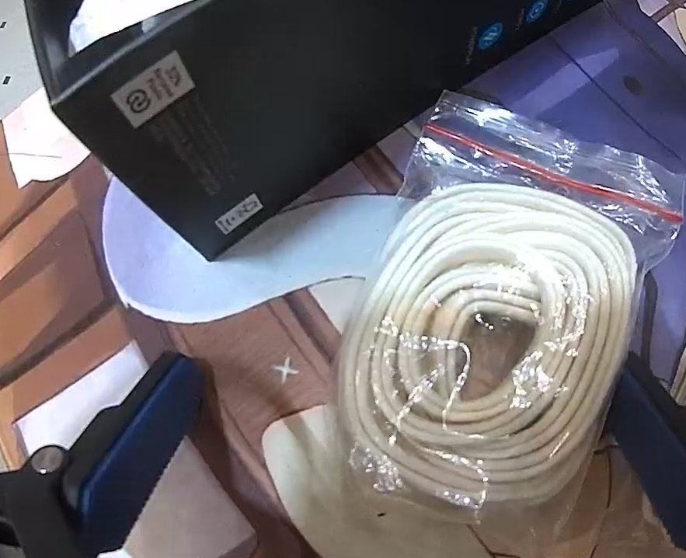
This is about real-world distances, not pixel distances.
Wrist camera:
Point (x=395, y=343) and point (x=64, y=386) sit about 0.10 m from each other.
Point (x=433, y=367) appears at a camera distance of 0.10 m.
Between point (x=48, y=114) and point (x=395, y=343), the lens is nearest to point (x=395, y=343).
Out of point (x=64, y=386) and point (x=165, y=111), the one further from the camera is point (x=64, y=386).
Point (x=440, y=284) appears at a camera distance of 0.11 m.
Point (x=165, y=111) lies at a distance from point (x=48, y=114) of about 0.12 m.
